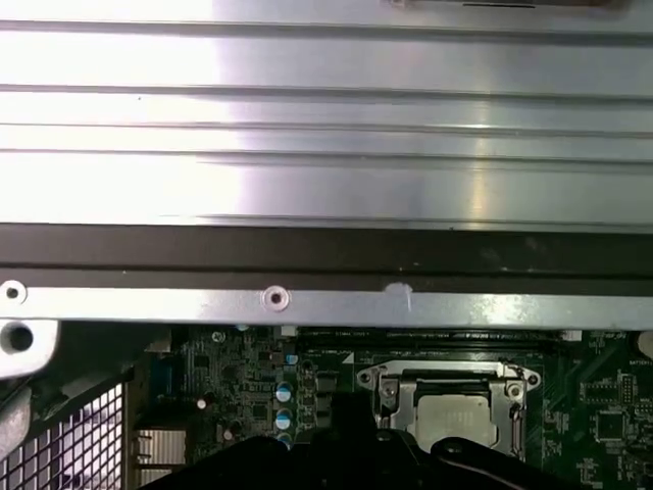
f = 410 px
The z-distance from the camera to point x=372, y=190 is 0.253 meters.
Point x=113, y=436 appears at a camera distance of 0.184 meters.
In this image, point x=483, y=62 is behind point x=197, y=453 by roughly 0.035 meters.
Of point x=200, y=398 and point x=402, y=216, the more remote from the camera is point x=402, y=216.
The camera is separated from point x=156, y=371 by 0.217 meters.
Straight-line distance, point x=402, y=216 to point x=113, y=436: 0.194 meters.
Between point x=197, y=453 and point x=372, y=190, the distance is 0.181 meters.
